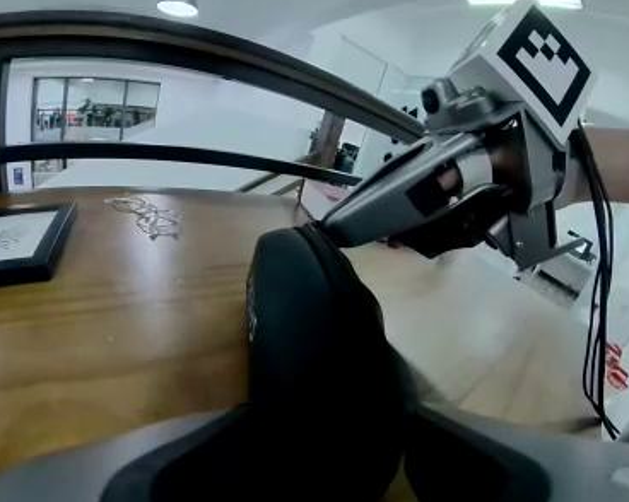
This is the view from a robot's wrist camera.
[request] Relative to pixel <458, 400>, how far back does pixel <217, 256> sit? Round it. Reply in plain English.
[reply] by 4 inches
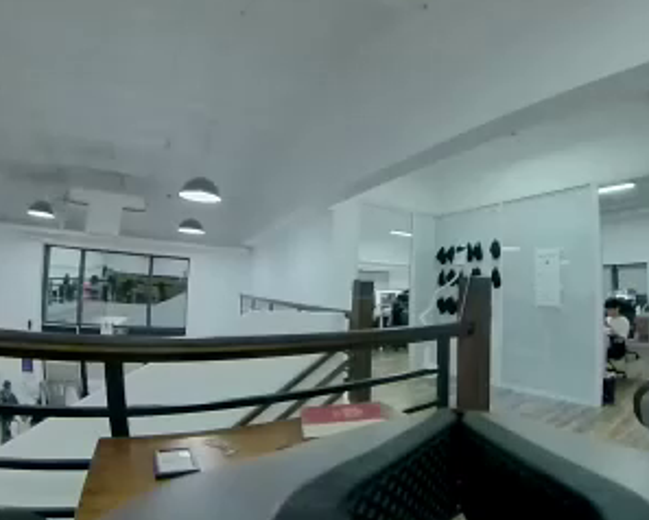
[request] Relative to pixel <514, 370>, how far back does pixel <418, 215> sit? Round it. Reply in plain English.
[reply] by 49 inches
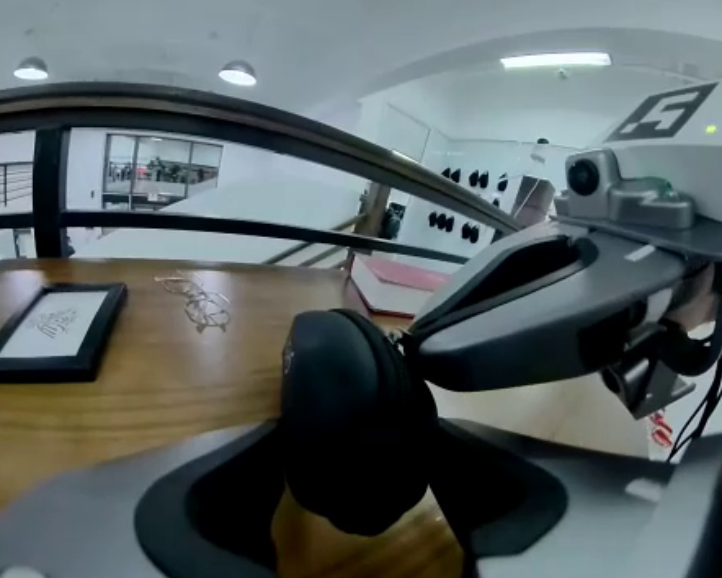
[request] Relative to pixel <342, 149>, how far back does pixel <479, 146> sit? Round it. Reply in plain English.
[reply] by 107 inches
